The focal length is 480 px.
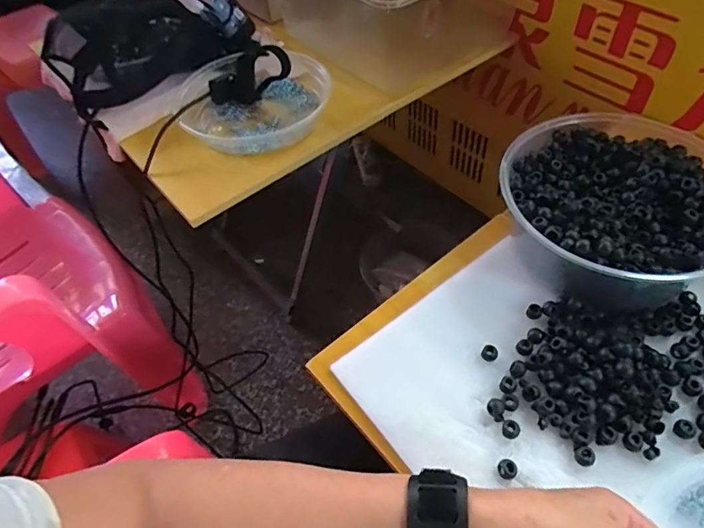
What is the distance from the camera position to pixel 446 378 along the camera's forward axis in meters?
0.486

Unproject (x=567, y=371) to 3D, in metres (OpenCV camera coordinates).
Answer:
(0.208, 0.103, 0.453)

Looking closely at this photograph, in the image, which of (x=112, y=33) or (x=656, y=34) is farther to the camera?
(x=112, y=33)

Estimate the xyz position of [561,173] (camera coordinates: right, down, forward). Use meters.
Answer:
(0.251, -0.108, 0.563)

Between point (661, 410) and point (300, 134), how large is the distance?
22.08 inches

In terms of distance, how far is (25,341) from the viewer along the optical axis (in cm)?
75.2

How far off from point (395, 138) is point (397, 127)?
0.044 m

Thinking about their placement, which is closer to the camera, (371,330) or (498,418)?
(498,418)

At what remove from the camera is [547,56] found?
2.728 feet

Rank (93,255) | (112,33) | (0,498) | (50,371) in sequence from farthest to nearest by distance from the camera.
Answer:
(93,255)
(112,33)
(50,371)
(0,498)

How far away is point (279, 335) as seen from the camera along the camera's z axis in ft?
4.316

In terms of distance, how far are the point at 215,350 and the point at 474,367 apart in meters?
0.958

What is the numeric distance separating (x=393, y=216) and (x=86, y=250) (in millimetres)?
936

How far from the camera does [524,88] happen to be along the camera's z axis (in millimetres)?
907

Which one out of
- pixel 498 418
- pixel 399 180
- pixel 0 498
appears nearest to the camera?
pixel 0 498

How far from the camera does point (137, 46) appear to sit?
1060mm

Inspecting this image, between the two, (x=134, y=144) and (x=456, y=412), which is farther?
(x=134, y=144)

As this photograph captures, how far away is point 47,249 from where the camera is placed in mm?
1329

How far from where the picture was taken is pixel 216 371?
4.047ft

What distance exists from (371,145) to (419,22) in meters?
1.086

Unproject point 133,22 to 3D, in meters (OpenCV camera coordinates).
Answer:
(-0.437, -0.484, 0.986)

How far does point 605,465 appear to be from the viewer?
41.4 cm

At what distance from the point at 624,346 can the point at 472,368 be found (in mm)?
145
